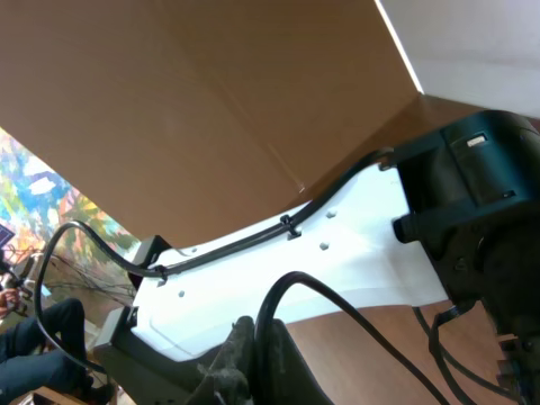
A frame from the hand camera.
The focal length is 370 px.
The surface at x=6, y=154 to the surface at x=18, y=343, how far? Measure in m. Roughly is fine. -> 1.11 metres
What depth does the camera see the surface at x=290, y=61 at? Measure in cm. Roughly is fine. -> 86 centimetres
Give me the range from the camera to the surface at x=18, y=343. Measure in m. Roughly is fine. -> 1.55 metres
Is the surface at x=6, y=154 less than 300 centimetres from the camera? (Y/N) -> Y
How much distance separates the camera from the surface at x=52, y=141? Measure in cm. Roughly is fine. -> 77 centimetres
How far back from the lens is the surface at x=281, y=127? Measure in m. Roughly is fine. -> 0.93 metres
